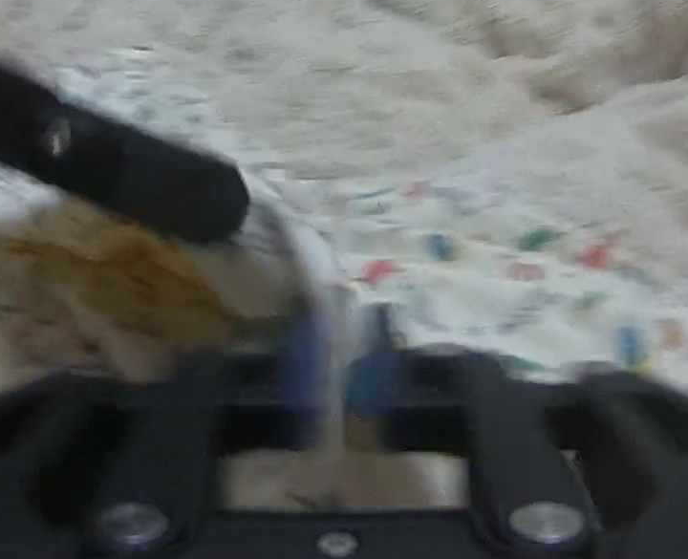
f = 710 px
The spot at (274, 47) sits 63.0 centimeters from the camera.
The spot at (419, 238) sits 33.2 centimeters from the camera.
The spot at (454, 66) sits 60.6 centimeters from the camera.
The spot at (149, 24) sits 68.1 centimeters from the camera.
